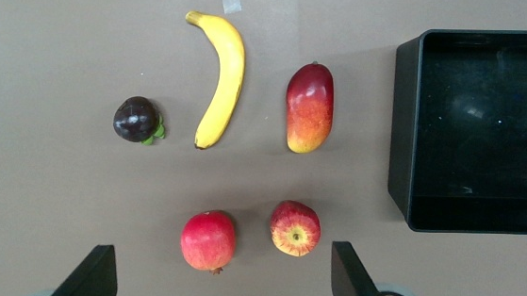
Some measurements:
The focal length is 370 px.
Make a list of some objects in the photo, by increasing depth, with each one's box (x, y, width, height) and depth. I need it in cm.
- red apple: [286, 62, 48, 91], 46.6 cm
- red apple: [271, 200, 50, 56], 47.8 cm
- yellow banana: [186, 11, 59, 138], 48.6 cm

